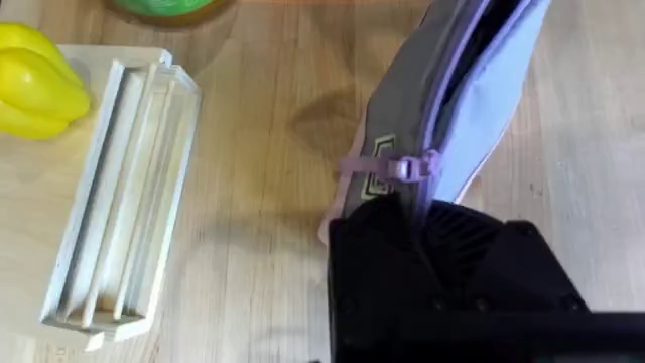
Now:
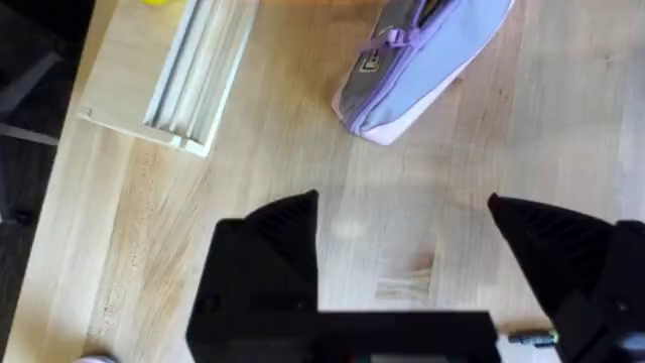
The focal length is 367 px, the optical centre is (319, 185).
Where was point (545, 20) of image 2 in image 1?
[563, 91]
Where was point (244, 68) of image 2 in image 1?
[190, 194]
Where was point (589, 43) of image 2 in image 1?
[622, 114]
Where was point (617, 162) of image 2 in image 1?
out of view
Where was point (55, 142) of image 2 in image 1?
out of view
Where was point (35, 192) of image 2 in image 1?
out of view
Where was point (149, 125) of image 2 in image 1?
[53, 318]
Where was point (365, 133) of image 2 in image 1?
hidden
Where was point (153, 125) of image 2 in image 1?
[61, 312]
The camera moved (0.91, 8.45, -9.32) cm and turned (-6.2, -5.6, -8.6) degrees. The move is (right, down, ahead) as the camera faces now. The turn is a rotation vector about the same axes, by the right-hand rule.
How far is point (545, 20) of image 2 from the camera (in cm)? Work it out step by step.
Same point in image 1: (563, 91)
Lens distortion: small
Corrected for the turn = (563, 91) rotated by (6.2, 5.6, 8.6) degrees = (643, 83)
Parallax in x = 643 − 545 = 98 px
Pixels from centre = 643 − 319 = 324 px
Depth = (focal length × move right − pixels from centre × move ahead) / parallax = (367 × 0.91 − 324 × (-9.32)) / 98 = (333.97 − (-3019.68)) / 98 = 3353.65 / 98 = 34.2 cm
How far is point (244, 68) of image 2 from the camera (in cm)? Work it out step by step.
Same point in image 1: (190, 194)
Lens distortion: small
Corrected for the turn = (190, 194) rotated by (6.2, 5.6, 8.6) degrees = (231, 138)
Parallax in y = 138 − 68 = 70 px
Pixels from centre = 138 − 185 = -47 px
Depth = (focal length × move down − pixels from centre × move ahead) / parallax = (367 × 8.45 − (-47) × (-9.32)) / 70 = (3101.15 − 438.04) / 70 = 2663.11 / 70 = 38.0 cm
